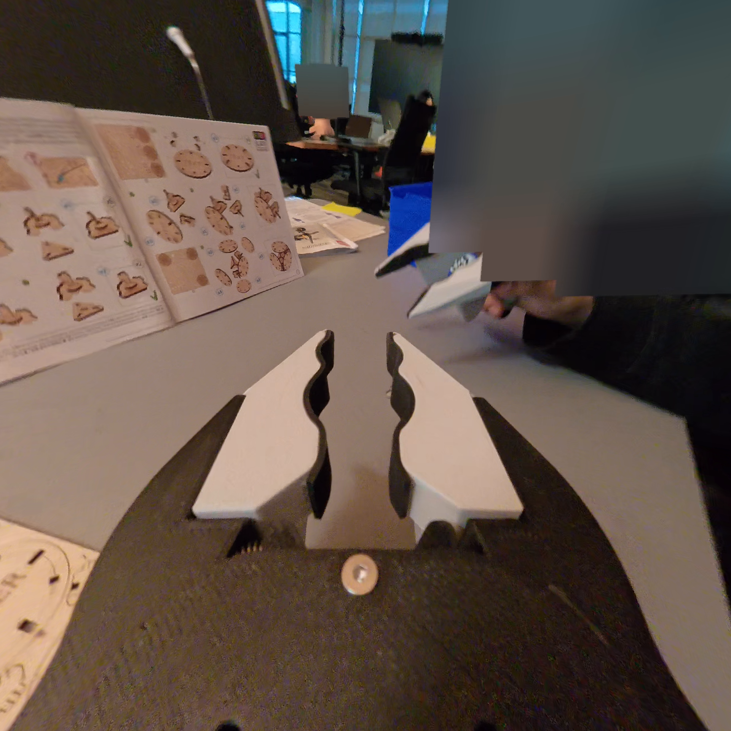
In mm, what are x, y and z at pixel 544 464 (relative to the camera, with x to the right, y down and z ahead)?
(43, 24, 74)

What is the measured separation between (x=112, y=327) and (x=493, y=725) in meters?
0.332

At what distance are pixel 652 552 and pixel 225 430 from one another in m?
0.260

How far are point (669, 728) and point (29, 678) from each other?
0.194 m

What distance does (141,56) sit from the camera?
26.6cm

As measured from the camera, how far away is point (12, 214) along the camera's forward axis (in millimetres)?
212

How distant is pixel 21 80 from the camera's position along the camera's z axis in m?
0.214

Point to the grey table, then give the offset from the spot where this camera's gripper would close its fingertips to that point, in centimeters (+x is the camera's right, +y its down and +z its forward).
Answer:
[118,427], offset (-16.4, 5.6, 5.2)

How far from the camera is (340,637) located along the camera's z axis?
0.043 meters

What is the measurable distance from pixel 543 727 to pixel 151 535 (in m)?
0.067

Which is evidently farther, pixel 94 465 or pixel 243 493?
pixel 94 465

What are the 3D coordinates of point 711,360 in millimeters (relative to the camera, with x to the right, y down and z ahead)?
(315, -5, 279)

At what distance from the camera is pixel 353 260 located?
1.630 feet

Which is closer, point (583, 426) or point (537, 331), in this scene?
point (583, 426)

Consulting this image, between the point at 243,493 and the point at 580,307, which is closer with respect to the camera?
the point at 243,493

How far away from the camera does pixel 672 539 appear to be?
198 millimetres

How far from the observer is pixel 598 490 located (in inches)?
8.61

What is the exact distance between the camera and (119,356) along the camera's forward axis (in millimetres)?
257
